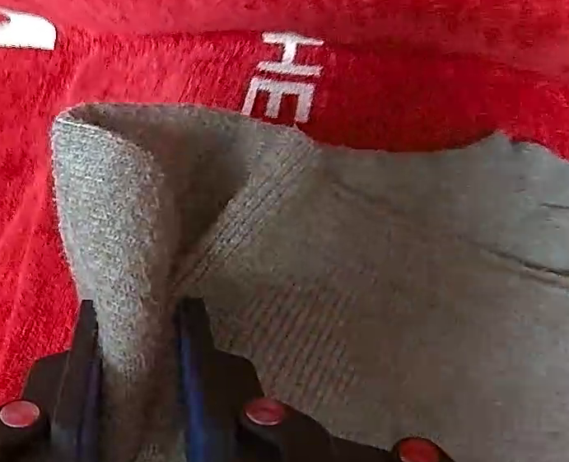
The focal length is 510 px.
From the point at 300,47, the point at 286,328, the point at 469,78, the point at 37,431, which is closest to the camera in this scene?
the point at 37,431

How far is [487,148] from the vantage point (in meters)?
0.174

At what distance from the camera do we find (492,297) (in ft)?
0.494

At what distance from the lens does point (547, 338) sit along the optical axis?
0.146 m

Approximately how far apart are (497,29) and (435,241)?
7.1cm

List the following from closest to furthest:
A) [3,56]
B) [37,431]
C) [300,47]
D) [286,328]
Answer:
[37,431]
[286,328]
[300,47]
[3,56]

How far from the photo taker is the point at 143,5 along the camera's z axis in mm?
188

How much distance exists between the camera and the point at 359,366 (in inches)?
5.39

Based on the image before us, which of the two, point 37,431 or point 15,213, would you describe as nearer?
point 37,431

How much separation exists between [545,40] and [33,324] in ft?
0.745

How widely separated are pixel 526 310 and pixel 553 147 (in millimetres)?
75

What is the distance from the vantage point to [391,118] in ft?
0.695

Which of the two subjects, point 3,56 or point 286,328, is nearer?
point 286,328

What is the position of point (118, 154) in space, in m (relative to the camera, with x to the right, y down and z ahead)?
(-0.036, -0.017, 0.106)

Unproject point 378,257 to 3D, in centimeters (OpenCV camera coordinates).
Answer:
(2.9, 0.8, 15.2)

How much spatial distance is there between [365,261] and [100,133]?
0.084 metres

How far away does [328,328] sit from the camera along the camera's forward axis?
13.9cm

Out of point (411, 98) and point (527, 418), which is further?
point (411, 98)

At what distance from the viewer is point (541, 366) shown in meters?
0.143

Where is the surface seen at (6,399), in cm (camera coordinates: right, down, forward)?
(-11.1, 7.4, 18.0)

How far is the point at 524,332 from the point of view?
5.79 inches

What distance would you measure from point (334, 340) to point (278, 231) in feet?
0.114

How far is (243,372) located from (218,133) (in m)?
0.083
